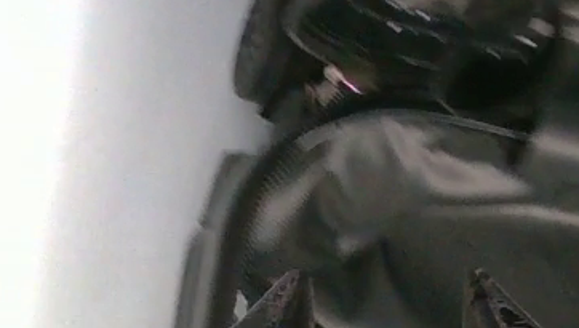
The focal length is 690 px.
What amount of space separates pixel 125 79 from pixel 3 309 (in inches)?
3.82

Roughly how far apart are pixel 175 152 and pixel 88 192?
0.119 feet

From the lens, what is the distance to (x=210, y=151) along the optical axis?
29.3 centimetres

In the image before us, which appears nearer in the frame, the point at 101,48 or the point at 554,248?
the point at 554,248

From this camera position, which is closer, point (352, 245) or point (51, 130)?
point (352, 245)

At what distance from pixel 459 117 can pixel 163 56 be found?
0.128m

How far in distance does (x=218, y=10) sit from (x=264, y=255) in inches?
5.02

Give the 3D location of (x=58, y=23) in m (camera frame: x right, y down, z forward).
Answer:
(-0.086, -0.053, 0.280)

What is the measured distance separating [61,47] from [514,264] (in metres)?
0.191

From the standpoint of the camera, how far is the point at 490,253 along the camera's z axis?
9.65 inches

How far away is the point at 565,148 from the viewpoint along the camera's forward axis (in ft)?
0.755

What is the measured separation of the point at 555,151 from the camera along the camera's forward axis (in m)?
0.230

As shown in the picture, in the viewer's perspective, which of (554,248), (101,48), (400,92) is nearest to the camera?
(400,92)

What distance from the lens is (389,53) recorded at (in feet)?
0.679

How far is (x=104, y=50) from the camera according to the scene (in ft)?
0.932

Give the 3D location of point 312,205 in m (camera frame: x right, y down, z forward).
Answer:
(0.008, 0.014, 0.222)

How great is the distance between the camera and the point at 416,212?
0.769ft

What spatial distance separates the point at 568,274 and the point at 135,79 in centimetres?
18.8

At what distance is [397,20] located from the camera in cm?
20.1

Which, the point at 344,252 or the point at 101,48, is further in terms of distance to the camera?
the point at 101,48

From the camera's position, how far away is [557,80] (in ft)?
0.742

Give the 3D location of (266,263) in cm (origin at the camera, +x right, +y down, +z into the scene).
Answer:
(-0.6, 3.1, 21.7)

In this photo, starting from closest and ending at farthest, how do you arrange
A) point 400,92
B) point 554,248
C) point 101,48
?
1. point 400,92
2. point 554,248
3. point 101,48
